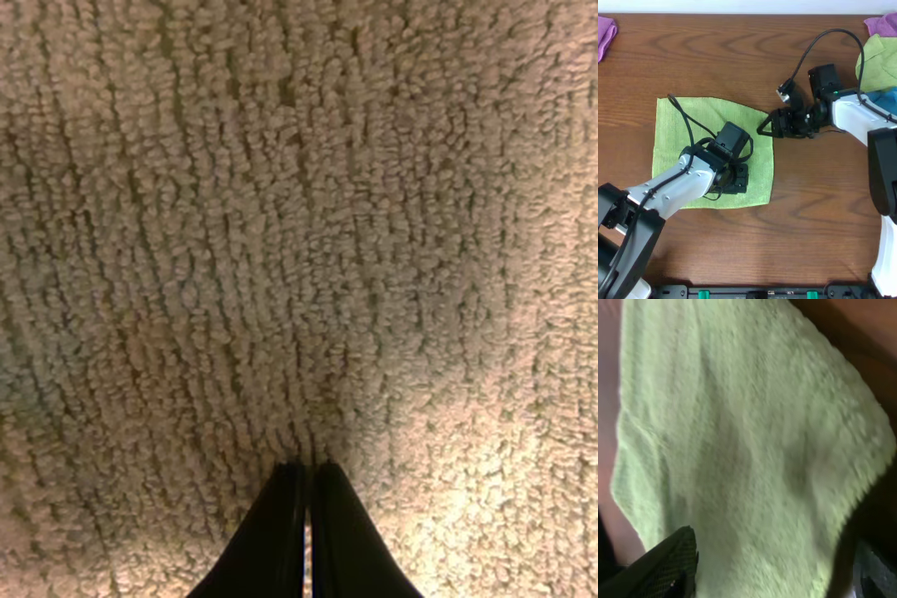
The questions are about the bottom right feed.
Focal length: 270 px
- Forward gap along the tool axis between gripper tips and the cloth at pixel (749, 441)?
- Around 4.9 cm forward.
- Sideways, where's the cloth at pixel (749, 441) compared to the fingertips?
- Approximately 1.1 cm to the left.
